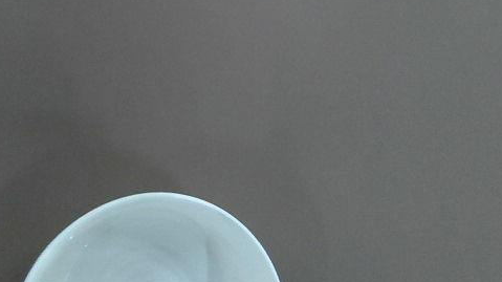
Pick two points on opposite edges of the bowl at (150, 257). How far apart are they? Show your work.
Real span ≈ 9.7 cm
Edge pixels: (40, 256), (267, 256)
Span in the image = 267 - 40 = 227 px
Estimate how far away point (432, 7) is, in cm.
31.2
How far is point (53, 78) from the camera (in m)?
0.263
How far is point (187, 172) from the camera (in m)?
0.266
